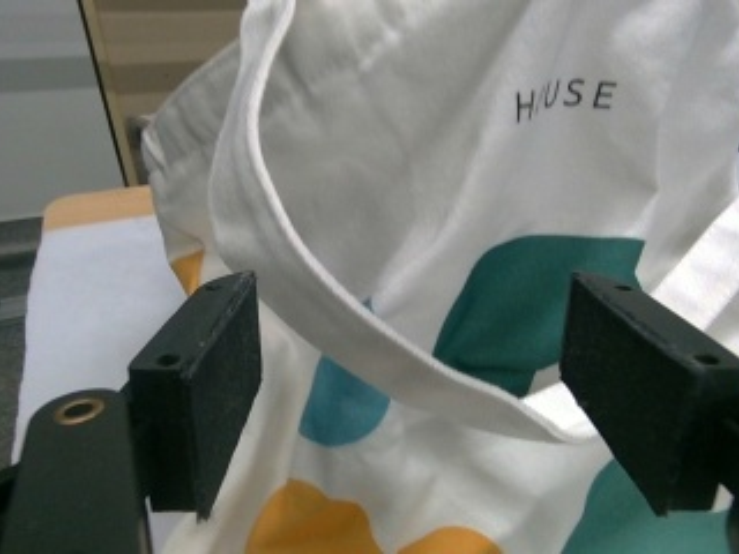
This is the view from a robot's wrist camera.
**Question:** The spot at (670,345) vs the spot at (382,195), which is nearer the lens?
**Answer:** the spot at (670,345)

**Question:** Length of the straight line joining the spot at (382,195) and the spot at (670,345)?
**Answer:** 13.5 cm

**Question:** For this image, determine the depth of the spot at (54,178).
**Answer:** 132.3 cm

